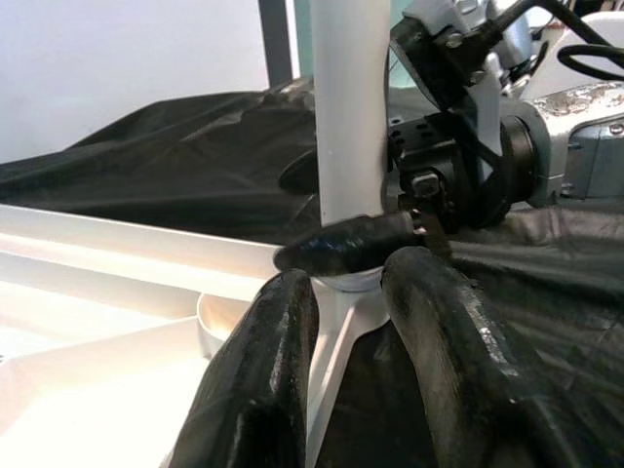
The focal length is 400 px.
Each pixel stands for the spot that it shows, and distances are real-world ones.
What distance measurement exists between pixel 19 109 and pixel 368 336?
0.51 meters

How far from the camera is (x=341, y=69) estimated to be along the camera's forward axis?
0.582 feet

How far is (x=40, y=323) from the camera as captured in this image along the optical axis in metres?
0.24

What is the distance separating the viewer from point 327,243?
7.32 inches

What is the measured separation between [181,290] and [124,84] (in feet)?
1.52

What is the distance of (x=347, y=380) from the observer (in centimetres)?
21.3

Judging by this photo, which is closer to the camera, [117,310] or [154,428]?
[154,428]

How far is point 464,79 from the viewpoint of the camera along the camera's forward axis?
0.557 ft

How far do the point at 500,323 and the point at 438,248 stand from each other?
12.3cm

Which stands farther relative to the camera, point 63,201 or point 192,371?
point 63,201

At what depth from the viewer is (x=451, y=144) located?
196 mm

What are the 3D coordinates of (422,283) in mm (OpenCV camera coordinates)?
(20, 10, 78)

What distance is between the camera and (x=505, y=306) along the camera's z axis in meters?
0.25

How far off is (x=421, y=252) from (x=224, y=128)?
439 millimetres

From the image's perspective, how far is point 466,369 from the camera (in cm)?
6.0

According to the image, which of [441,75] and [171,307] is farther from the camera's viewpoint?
[171,307]

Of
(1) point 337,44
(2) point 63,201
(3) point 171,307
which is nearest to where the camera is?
(1) point 337,44

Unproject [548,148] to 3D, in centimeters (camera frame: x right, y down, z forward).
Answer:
(11.3, -4.2, 19.6)

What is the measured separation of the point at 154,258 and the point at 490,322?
24.7 cm

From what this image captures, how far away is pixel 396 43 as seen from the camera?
17.0cm

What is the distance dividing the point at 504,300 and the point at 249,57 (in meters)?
0.67

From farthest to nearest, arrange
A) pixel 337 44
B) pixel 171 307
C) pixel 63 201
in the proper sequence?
pixel 63 201 > pixel 171 307 > pixel 337 44

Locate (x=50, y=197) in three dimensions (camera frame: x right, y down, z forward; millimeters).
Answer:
(-258, -35, 377)
